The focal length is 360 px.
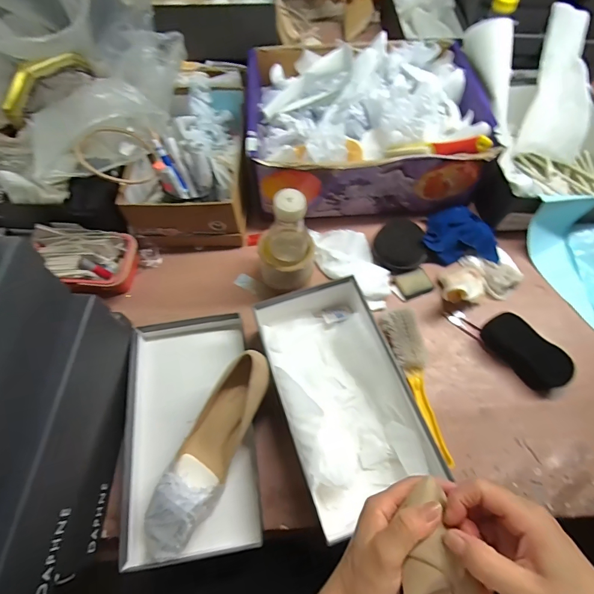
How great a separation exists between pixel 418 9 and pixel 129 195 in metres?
0.860

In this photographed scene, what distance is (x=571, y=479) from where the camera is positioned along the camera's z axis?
46.0cm

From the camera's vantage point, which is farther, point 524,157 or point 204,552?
point 524,157

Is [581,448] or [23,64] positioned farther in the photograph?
[23,64]

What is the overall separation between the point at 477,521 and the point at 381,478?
179mm

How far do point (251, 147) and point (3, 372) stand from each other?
0.428 m

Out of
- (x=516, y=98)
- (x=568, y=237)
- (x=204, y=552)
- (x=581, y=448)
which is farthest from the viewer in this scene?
(x=516, y=98)

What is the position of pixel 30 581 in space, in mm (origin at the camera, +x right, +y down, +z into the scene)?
(-239, 255, 321)

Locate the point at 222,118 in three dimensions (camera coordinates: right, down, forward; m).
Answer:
(-0.146, -0.352, 0.703)

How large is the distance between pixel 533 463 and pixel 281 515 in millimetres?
343

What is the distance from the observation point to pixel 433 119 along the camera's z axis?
0.609 metres

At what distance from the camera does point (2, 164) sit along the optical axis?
566 mm

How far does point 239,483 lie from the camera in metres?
0.457

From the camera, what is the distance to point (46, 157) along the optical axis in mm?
512

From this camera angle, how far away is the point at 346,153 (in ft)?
1.918

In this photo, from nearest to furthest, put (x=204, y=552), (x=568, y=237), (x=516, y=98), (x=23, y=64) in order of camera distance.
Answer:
(x=204, y=552) → (x=23, y=64) → (x=568, y=237) → (x=516, y=98)

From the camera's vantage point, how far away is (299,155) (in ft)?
1.973

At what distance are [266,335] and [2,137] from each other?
535 millimetres

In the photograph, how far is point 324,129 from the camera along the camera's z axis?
57.4cm

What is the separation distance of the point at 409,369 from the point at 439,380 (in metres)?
0.052

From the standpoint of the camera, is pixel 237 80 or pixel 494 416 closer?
pixel 494 416

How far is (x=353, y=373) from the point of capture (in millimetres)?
524

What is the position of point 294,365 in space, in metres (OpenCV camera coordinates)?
(-0.003, 0.100, 0.524)
